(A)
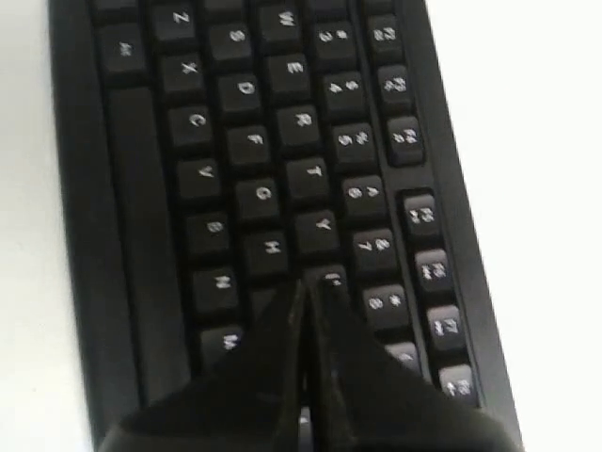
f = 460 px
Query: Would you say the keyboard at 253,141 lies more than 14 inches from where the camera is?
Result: Nope
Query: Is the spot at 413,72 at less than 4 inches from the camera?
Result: Nope
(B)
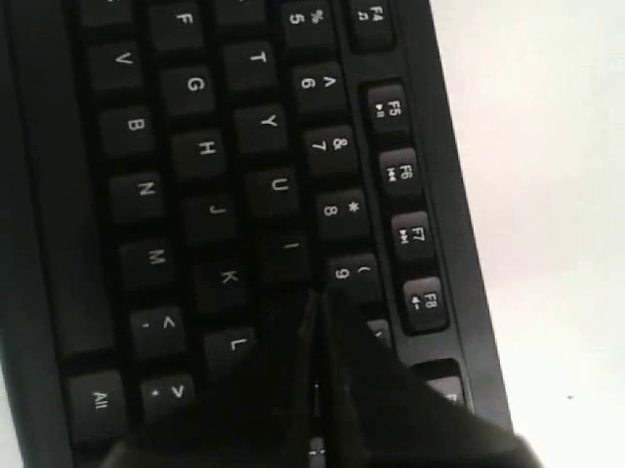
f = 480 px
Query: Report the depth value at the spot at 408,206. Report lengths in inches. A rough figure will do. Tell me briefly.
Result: About 6 inches.
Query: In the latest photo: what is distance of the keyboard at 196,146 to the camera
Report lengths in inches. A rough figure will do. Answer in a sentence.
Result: That's 6 inches.
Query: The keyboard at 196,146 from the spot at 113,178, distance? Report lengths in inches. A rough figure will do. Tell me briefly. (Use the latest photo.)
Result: Looks like 1 inch.
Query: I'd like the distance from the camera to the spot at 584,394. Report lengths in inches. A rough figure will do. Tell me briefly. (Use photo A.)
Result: 7 inches, roughly.
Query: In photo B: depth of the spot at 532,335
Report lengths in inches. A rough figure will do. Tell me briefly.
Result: Roughly 6 inches.
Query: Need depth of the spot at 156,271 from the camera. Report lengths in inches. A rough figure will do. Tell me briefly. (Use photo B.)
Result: Roughly 5 inches.
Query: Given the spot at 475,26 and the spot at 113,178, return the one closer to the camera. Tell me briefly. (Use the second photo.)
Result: Looks like the spot at 113,178.
